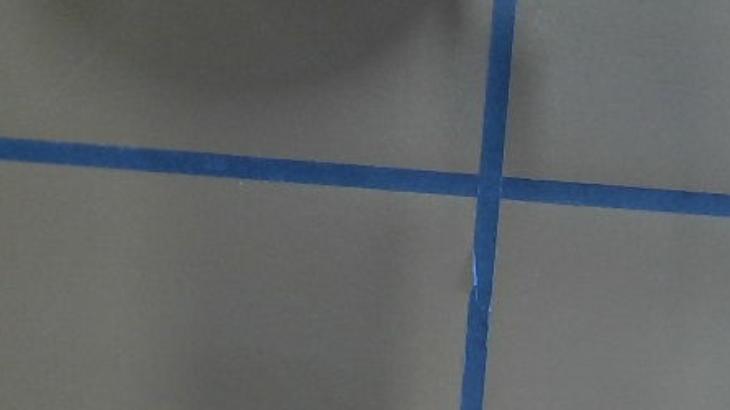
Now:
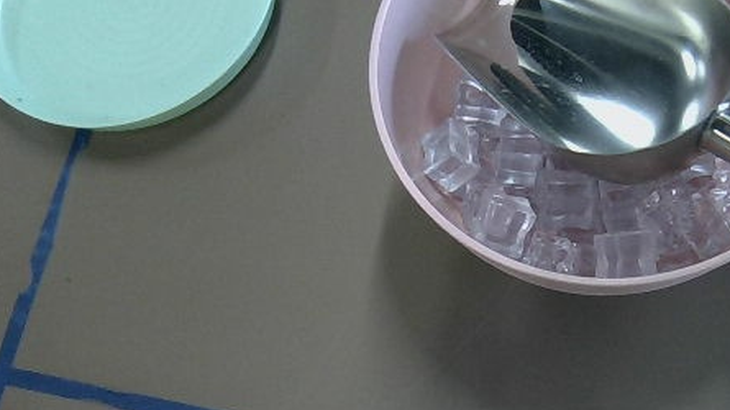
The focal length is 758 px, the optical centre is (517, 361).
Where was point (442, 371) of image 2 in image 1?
[108, 46]
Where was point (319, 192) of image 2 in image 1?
out of view
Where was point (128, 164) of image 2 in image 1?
out of view
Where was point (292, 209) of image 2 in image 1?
out of view
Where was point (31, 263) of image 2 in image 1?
out of view
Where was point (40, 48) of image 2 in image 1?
out of view
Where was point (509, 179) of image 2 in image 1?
out of view
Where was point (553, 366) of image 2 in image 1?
[237, 26]
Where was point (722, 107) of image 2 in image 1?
out of view
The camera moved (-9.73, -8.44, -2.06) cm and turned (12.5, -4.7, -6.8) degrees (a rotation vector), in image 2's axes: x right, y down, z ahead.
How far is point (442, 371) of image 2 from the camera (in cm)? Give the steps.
Same point in image 1: (108, 46)
Lens distortion: small
Corrected for the turn = (108, 46) rotated by (-12.5, 4.7, 6.8) degrees = (235, 197)
Shift in x = 235 − 442 = -207 px
Pixels from centre = 235 − 517 = -282 px
Depth = (focal length × move right − pixels from centre × move ahead) / shift = (758 × (-9.73) − (-282) × (-2.06)) / (-207) = (-7375.34 − 580.92) / (-207) = -7956.26 / (-207) = 38.4 cm
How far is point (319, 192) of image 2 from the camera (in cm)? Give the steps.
Same point in image 1: out of view, so can't triangulate
Estimated depth ≈ 40.9 cm
